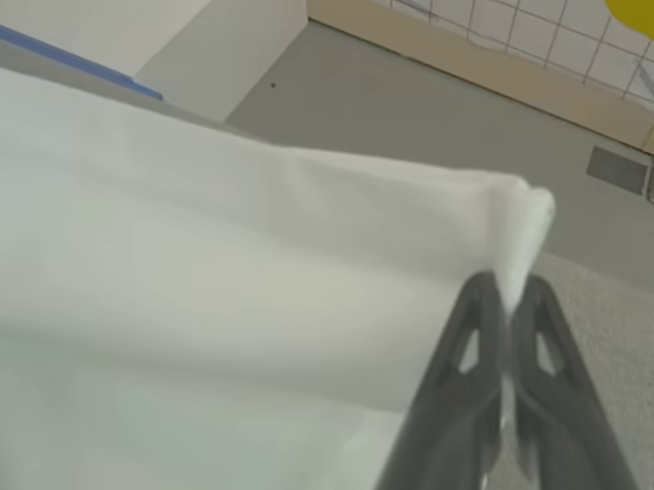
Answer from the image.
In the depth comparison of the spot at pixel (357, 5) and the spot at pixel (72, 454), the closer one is the spot at pixel (72, 454).
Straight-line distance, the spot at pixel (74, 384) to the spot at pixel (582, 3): 22.1 inches.
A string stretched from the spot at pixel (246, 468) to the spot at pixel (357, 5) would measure 25.4 inches.
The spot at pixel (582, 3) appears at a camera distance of 22.7 inches.
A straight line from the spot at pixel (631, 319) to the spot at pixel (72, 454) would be 7.6 inches long.
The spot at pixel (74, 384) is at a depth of 8.3 inches.
